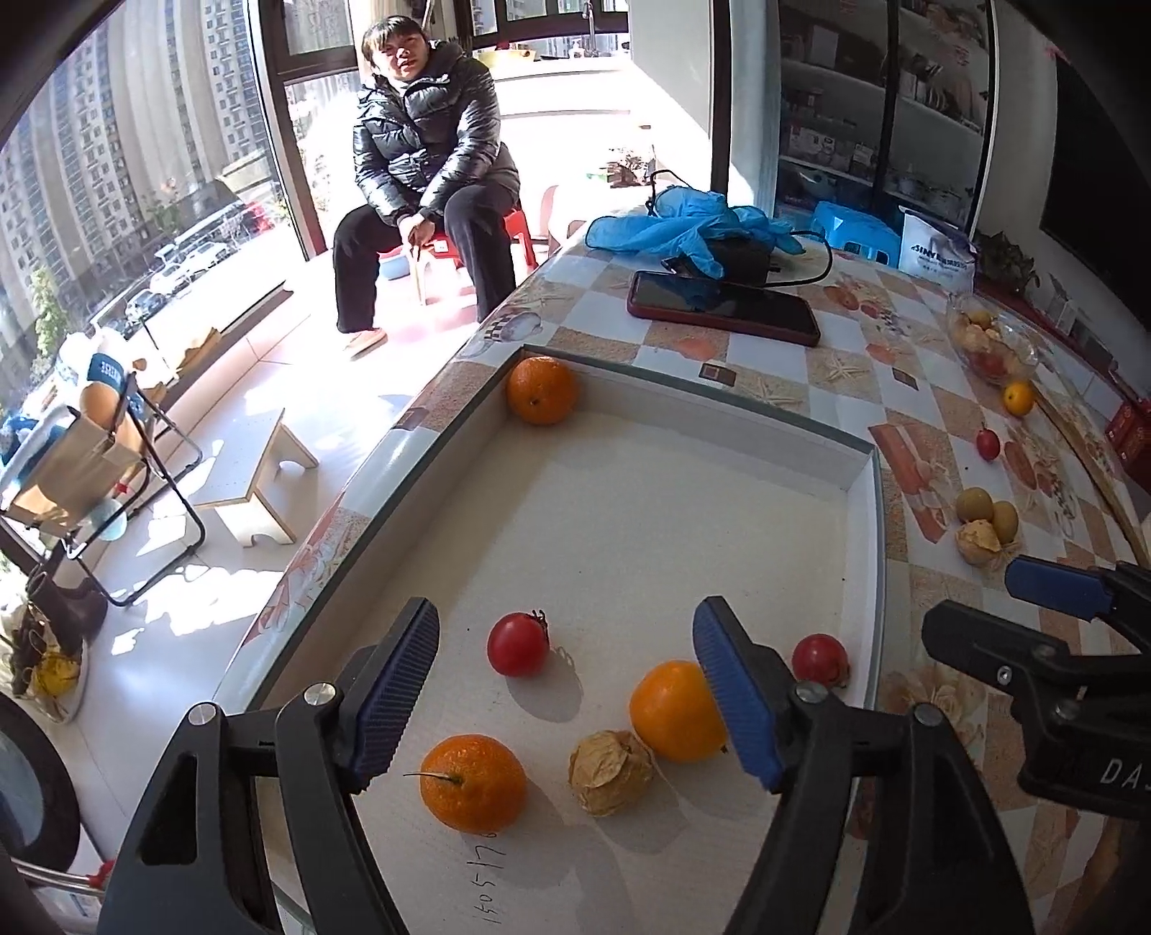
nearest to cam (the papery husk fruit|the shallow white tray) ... papery husk fruit
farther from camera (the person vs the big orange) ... person
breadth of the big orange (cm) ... 4
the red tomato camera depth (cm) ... 15
